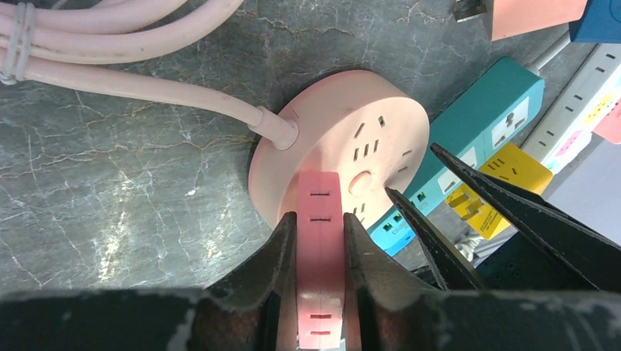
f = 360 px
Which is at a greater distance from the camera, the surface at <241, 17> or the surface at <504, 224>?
That's the surface at <504, 224>.
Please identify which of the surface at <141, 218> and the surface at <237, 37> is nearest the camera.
The surface at <237, 37>, by the look of it.
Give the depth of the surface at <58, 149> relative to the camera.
Maybe 12.6 cm.
